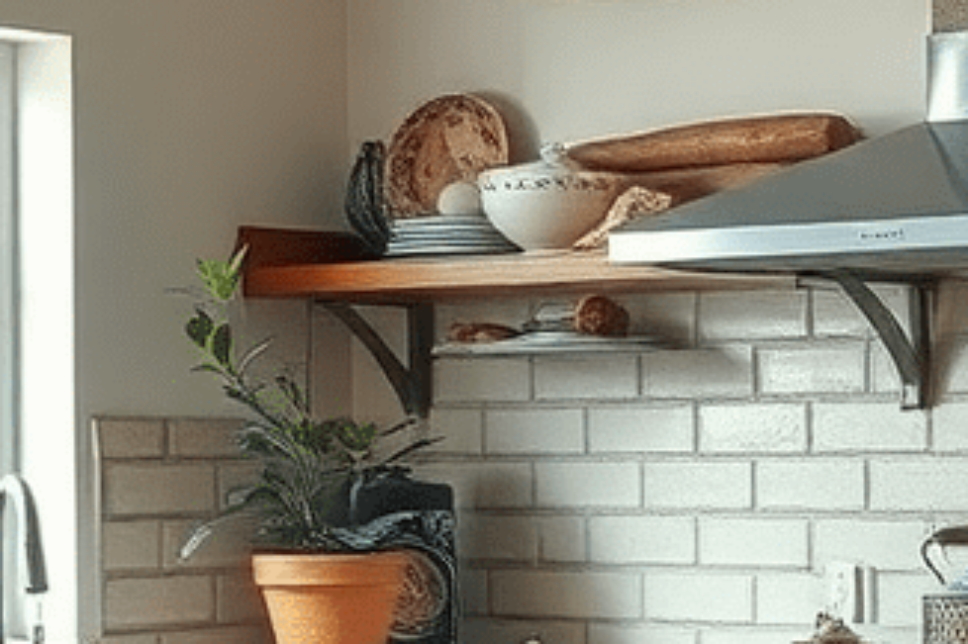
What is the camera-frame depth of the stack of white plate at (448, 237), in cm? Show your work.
Edge pixels: (384, 251), (512, 243)
Actual size across the view ≈ 22.8 cm
Size in the image = √((512 - 384)² + (251 - 243)²) = 128 px
Focal length ≈ 3500 px
Depth = focal length × actual size / size in the image = 3500 × 22.8 / 128 = 623.4 cm
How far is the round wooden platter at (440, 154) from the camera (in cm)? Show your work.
Edge pixels: (386, 192), (504, 115)
Actual size across the view ≈ 26.2 cm
Size in the image = √((504 - 386)² + (192 - 115)²) = 141 px
Depth = focal length × actual size / size in the image = 3500 × 26.2 / 141 = 650.4 cm
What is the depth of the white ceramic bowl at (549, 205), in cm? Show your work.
Edge pixels: (480, 198), (621, 186)
Actual size across the view ≈ 24.6 cm
Size in the image = √((621 - 480)² + (198 - 186)²) = 142 px
Depth = focal length × actual size / size in the image = 3500 × 24.6 / 142 = 606.3 cm
